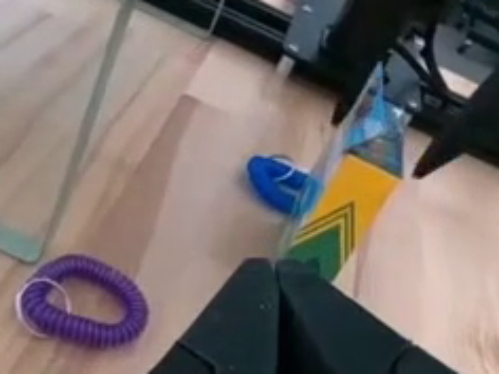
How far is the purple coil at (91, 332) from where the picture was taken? About 28.4 centimetres.
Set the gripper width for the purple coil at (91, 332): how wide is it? About 5.4 centimetres across.
